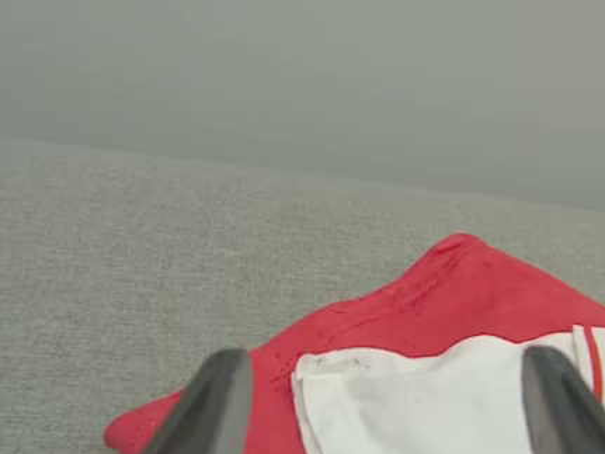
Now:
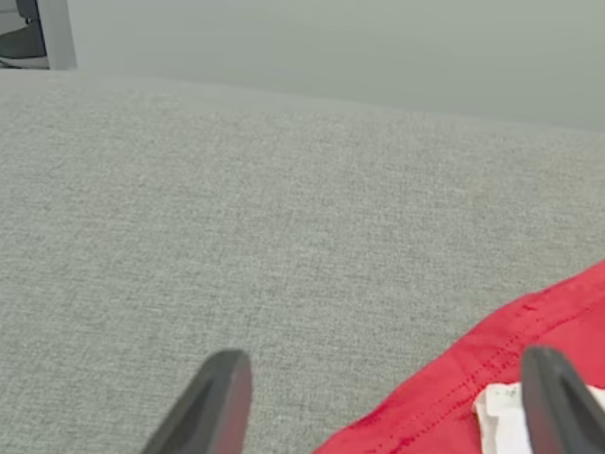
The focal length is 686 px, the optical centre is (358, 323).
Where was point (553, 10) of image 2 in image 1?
[358, 61]
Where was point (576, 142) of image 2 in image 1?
[359, 197]
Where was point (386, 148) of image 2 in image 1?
[160, 207]
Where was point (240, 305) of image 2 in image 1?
out of view
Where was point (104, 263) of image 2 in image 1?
out of view
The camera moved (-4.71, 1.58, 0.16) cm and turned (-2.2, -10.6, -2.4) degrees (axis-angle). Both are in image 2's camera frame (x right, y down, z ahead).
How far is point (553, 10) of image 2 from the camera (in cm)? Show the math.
In image 1: (358, 61)
Lens distortion: small
Corrected for the turn = (358, 61) rotated by (2.2, 10.6, 2.4) degrees = (499, 28)
Shift in x = 499 - 553 = -54 px
Pixels from centre = 499 - 358 = 141 px
Depth = (focal length * move right - pixels from centre * move ahead) / shift = (686 * (-4.71) - 141 * 0.16) / (-54) = (-3231.06 - 22.56) / (-54) = -3253.62 / (-54) = 60.3 cm
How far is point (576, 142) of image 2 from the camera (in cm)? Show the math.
In image 1: (359, 197)
Lens distortion: small
Corrected for the turn = (359, 197) rotated by (2.2, 10.6, 2.4) degrees = (494, 170)
Shift in x = 494 - 576 = -82 px
Pixels from centre = 494 - 358 = 136 px
Depth = (focal length * move right - pixels from centre * move ahead) / shift = (686 * (-4.71) - 136 * 0.16) / (-82) = (-3231.06 - 21.76) / (-82) = -3252.82 / (-82) = 39.7 cm
